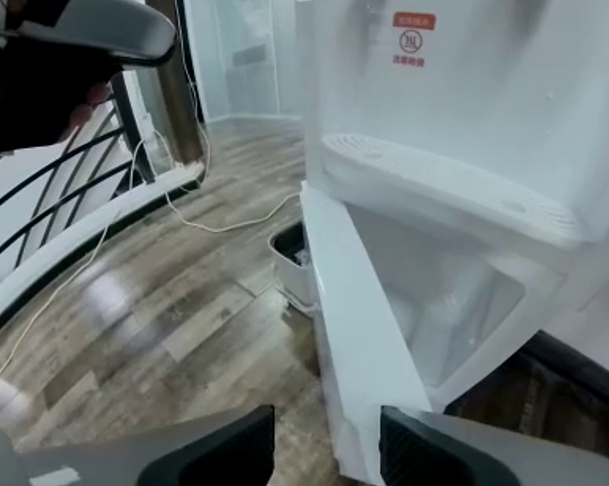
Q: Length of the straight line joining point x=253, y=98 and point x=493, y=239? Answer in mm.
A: Approximately 3685 millimeters.
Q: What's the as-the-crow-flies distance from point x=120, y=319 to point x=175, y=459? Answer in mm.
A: Approximately 841 millimeters.
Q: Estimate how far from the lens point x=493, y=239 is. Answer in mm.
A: Approximately 127 millimeters.
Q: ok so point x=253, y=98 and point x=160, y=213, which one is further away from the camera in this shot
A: Point x=253, y=98.
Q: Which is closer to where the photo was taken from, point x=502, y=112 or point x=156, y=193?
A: Point x=502, y=112.
